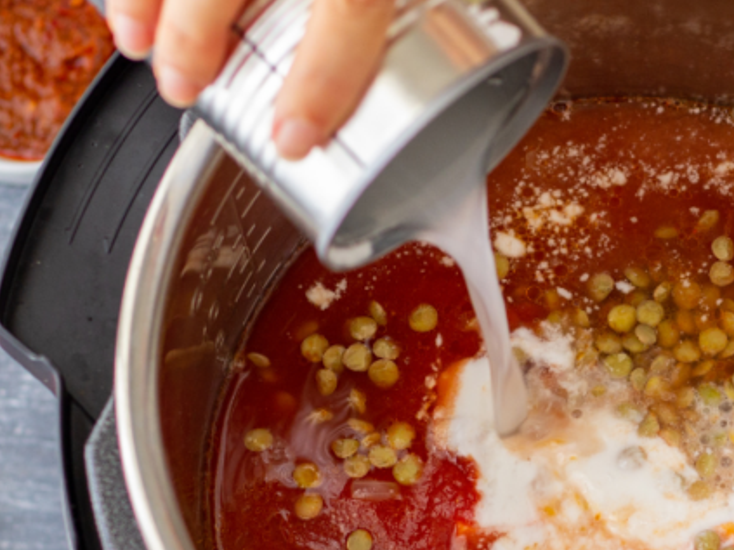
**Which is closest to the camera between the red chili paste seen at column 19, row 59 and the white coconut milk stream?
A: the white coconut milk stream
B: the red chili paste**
A: the white coconut milk stream

